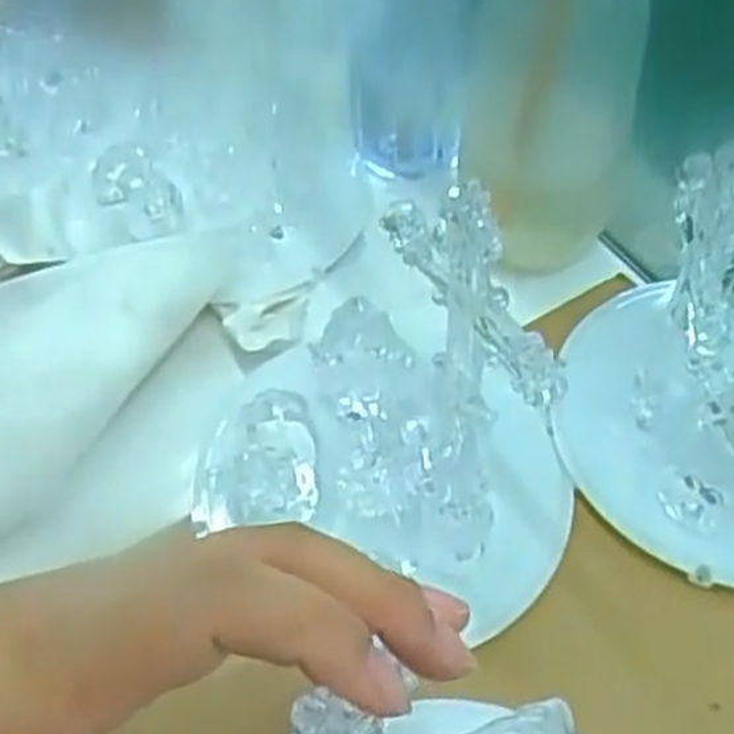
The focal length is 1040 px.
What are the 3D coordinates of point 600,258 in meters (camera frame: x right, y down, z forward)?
(0.098, -0.046, 0.439)

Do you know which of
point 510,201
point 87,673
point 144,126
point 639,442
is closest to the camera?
point 87,673

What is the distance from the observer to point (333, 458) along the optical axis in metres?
0.359

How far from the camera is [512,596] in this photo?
34.4cm

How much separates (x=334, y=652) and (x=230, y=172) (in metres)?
0.289

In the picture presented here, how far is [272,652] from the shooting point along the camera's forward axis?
19.9 cm

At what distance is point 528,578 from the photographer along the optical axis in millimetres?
347

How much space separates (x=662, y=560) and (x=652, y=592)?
0.036ft

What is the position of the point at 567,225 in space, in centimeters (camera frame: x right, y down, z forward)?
(8.2, -5.8, 42.6)

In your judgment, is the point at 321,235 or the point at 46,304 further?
the point at 321,235

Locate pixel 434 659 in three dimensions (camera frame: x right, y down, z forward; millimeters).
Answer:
(15, 63, 229)

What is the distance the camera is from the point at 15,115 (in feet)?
1.551

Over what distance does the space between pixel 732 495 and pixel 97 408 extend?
227mm

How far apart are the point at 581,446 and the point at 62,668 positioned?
0.216 metres

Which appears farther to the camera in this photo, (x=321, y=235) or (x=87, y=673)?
(x=321, y=235)

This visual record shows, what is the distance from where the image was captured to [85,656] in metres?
0.206

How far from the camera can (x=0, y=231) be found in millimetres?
431

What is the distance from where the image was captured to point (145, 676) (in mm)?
203

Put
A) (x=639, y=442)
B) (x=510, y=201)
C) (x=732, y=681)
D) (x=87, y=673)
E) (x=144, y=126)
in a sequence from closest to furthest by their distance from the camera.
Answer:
(x=87, y=673) → (x=732, y=681) → (x=639, y=442) → (x=510, y=201) → (x=144, y=126)

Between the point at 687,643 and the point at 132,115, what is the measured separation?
1.018 feet

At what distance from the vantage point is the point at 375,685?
20.3 centimetres

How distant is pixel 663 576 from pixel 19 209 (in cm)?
29.1

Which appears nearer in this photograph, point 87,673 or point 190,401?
point 87,673
